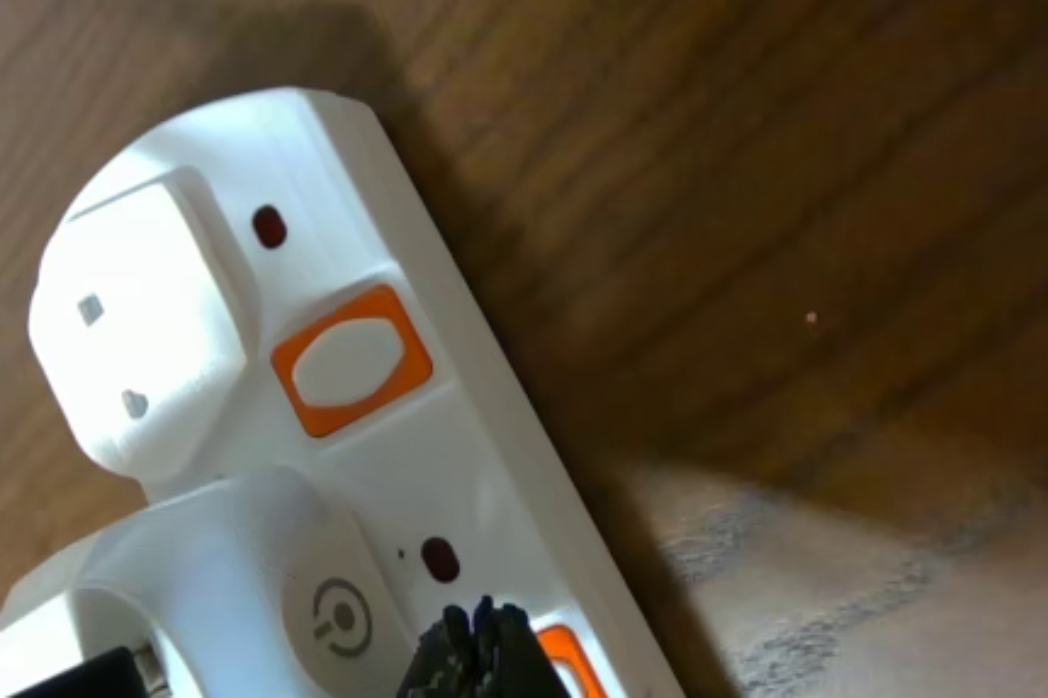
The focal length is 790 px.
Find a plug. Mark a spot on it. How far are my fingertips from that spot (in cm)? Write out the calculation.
Where the fingertips would meet: at (443, 690), depth ≈ 9.5 cm
Plug: at (137, 322), depth ≈ 13.0 cm
Ahead = object depth - fingertip depth = 13.0 - 9.5 = 3.5 cm
Right of the fingertips ≈ -5.0 cm
Down from the fingertips ≈ -4.8 cm
Straight-line distance = √(ahead² + right² + down²) = √(3.5² + (-5.0)² + (-4.8)²) = 7.8 cm
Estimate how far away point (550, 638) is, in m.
0.113
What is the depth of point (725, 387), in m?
0.114
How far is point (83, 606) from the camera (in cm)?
9.9
